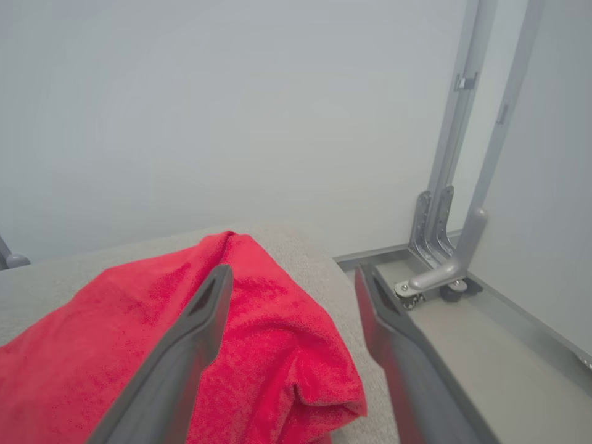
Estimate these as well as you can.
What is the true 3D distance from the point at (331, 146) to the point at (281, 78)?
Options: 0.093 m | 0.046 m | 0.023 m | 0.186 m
0.186 m
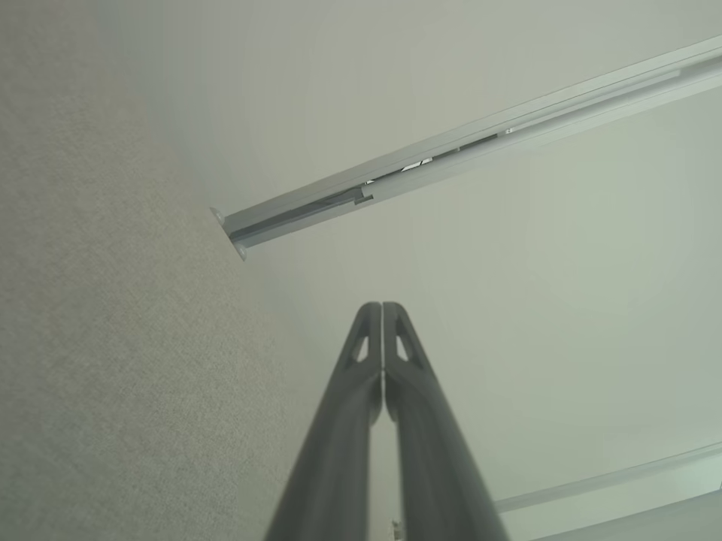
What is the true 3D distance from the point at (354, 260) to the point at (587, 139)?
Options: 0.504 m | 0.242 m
0.504 m
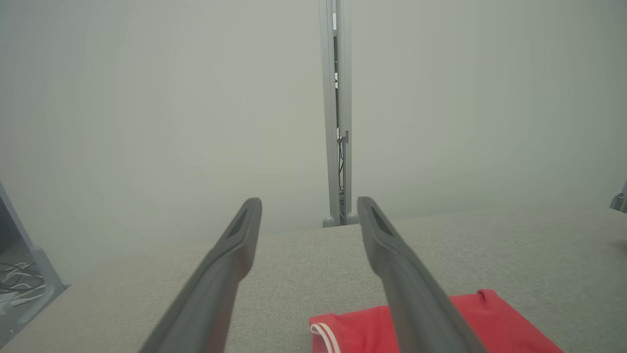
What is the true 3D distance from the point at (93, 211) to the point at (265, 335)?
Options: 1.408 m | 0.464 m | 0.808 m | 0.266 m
0.808 m
